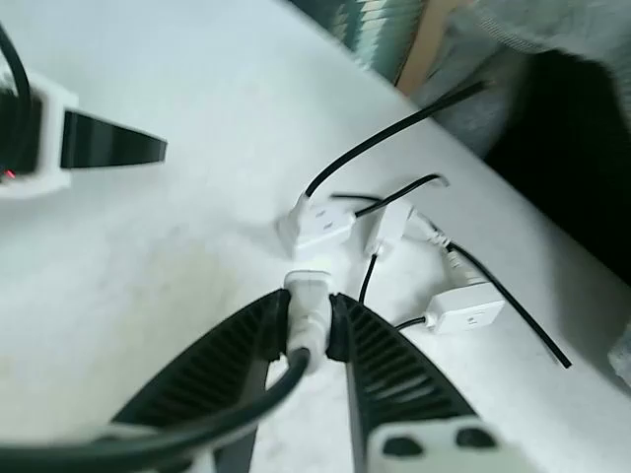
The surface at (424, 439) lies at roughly 74 mm from the camera.
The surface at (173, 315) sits 273 mm from the camera.
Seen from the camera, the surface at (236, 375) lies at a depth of 97 mm.
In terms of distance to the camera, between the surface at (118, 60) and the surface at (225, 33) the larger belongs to the surface at (225, 33).
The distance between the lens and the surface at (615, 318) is 372 mm.
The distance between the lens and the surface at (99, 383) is 240 mm.
